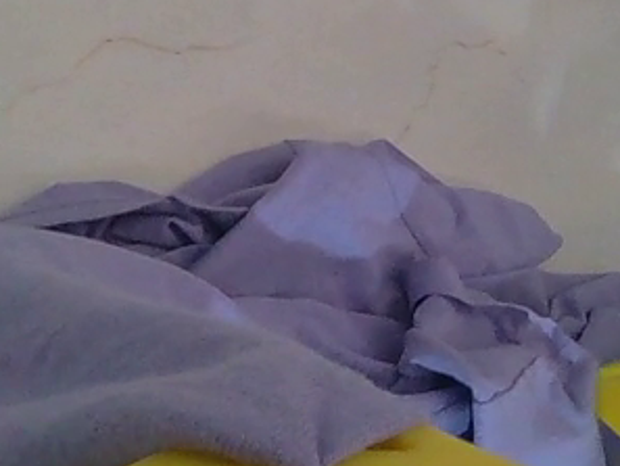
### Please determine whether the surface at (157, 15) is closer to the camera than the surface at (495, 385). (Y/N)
N

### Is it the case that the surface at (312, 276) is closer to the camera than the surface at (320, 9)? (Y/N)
Y

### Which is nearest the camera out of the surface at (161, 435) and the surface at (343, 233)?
surface at (161, 435)

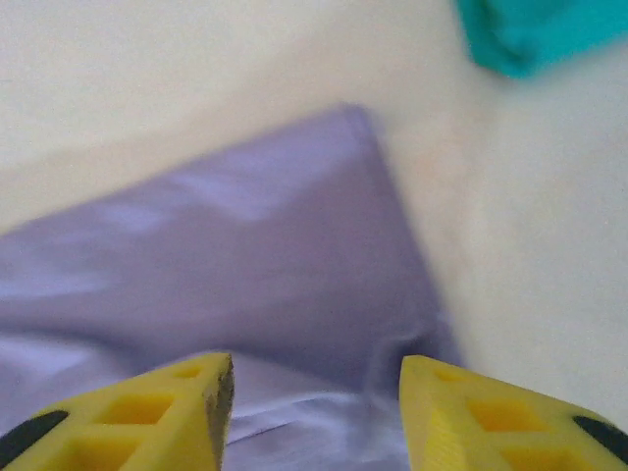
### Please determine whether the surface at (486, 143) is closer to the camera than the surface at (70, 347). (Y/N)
Y

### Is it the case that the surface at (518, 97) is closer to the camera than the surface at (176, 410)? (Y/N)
N

